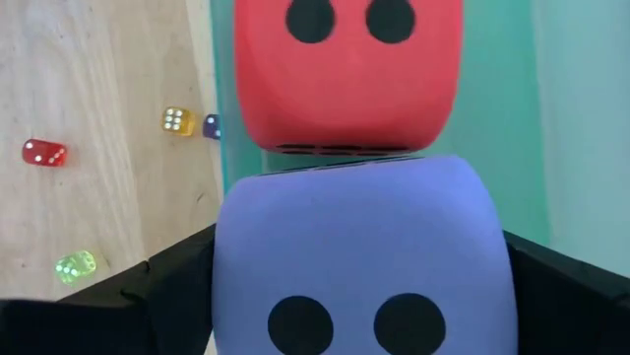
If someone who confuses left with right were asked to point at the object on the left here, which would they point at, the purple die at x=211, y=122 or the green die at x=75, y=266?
the purple die
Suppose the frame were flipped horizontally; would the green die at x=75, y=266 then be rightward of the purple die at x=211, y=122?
yes
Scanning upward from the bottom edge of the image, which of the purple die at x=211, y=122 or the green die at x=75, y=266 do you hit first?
the green die
